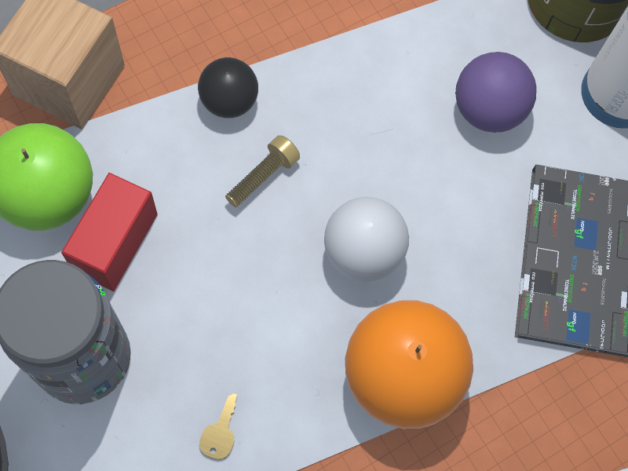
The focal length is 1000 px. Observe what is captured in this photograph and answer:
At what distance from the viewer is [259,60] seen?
29.31 inches

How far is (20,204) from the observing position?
0.64 m

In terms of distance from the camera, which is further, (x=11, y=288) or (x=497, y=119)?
(x=497, y=119)

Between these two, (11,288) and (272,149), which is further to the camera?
(272,149)

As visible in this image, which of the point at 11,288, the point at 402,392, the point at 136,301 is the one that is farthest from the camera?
the point at 136,301

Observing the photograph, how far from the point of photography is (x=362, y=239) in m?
0.64

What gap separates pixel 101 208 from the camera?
651 millimetres

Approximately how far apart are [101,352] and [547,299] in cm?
30.1

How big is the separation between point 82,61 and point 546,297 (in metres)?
0.35

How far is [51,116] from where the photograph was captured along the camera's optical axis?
72.1cm

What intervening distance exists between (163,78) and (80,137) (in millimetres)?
75

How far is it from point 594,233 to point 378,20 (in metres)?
0.23

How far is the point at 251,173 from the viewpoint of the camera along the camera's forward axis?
69.5 cm

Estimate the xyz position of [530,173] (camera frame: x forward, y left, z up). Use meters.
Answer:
(0.723, -0.156, 0.045)

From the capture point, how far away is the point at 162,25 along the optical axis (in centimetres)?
75.0

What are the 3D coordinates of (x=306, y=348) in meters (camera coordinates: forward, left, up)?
(0.672, 0.005, -0.076)

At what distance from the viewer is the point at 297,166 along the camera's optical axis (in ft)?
2.35
